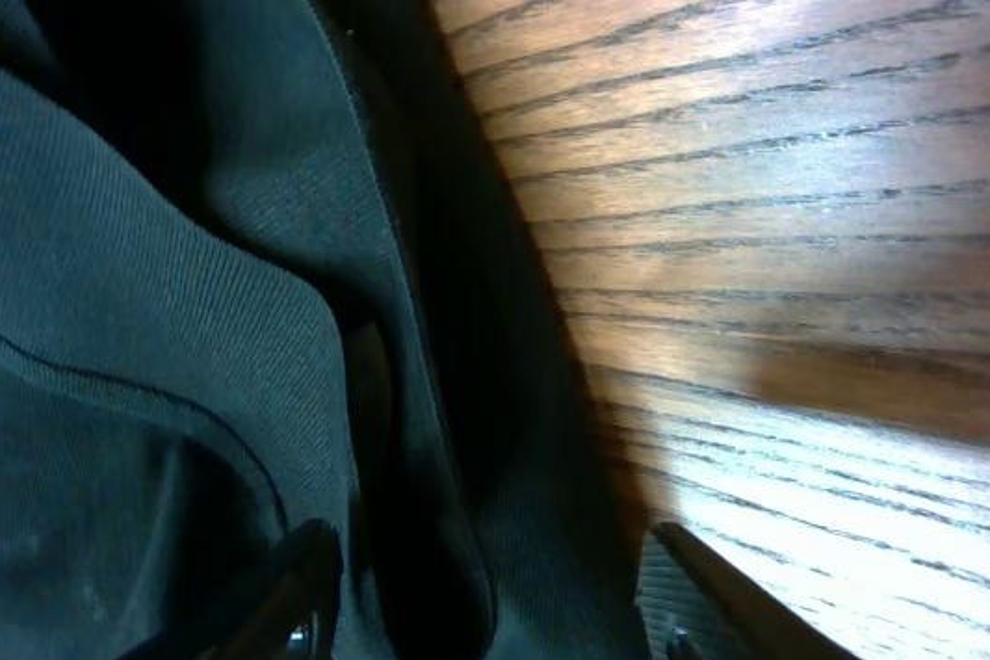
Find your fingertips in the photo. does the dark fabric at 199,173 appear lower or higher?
In the photo, the dark fabric at 199,173 appears higher than the fingertips.

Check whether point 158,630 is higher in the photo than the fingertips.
No.

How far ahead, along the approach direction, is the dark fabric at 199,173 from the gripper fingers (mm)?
Looking down the gripper's axis, the fingertips are behind the dark fabric at 199,173 by 83 millimetres.

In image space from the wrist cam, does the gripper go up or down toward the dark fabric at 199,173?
For the fingers to point right at the dark fabric at 199,173, the wrist-cam view says move up.

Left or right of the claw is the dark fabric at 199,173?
Aligning the TCP with the dark fabric at 199,173 requires a shift to the left.

